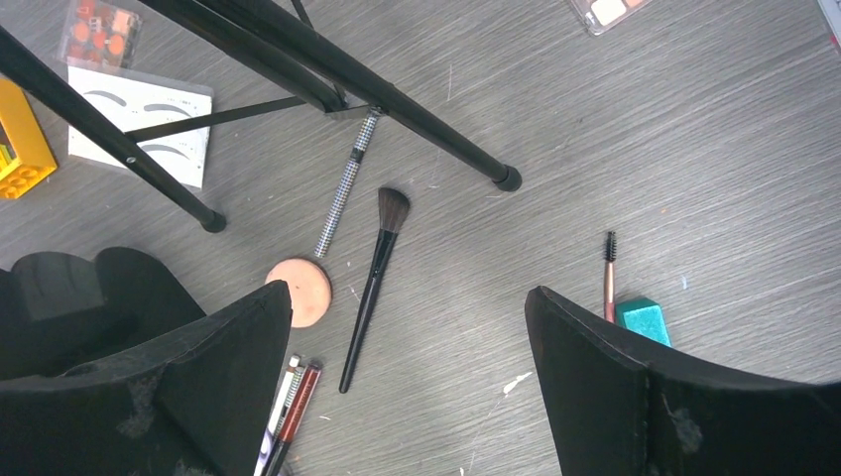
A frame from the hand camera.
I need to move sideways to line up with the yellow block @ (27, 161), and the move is 359 mm to the left.
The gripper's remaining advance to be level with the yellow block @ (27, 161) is 233 mm.
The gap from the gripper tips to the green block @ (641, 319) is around 215 mm.
